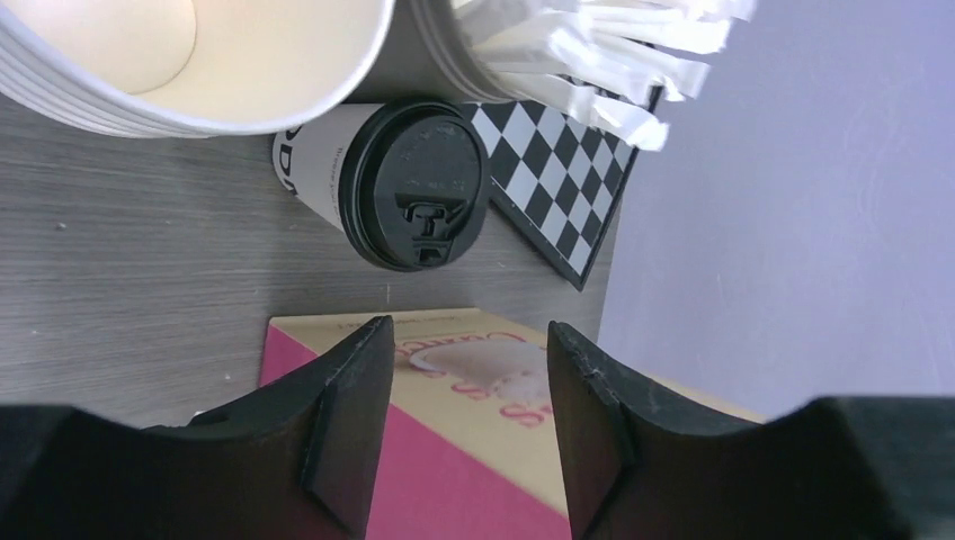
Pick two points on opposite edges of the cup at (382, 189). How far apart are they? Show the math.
True size ≈ 7.7 cm
Endpoints: (376, 104), (389, 268)
Apparent size = sqrt((389 - 376)^2 + (268 - 104)^2) = 165 px
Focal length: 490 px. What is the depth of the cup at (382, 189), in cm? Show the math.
Depth = focal length * true size / apparent size = 490 * 7.7 / 165 = 22.9 cm
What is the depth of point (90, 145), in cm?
23.4
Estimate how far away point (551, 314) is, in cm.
57.5
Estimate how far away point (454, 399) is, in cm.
24.6
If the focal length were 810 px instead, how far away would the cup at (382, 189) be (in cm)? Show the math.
Depth = focal length * true size / apparent size = 810 * 7.7 / 165 = 37.8 cm
